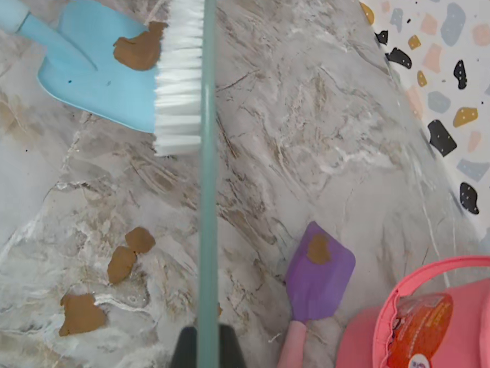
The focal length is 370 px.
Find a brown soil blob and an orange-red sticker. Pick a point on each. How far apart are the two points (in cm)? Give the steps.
Brown soil blob: pixel (85, 317), depth ≈ 30.2 cm
Orange-red sticker: pixel (422, 317), depth ≈ 31.2 cm
Offset in the image plane ≈ 28.1 cm
Depth offset = 31.2 - 30.2 = 1.0 cm
Straight-line distance = sqrt(offset in the image plane^2 + depth offset^2) = sqrt(28.1^2 + 1.0^2) = 28.1 cm
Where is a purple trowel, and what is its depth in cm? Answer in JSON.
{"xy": [319, 271], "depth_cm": 40.4}
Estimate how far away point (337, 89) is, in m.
0.57
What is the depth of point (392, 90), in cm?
63.2
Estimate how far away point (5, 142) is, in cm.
33.5
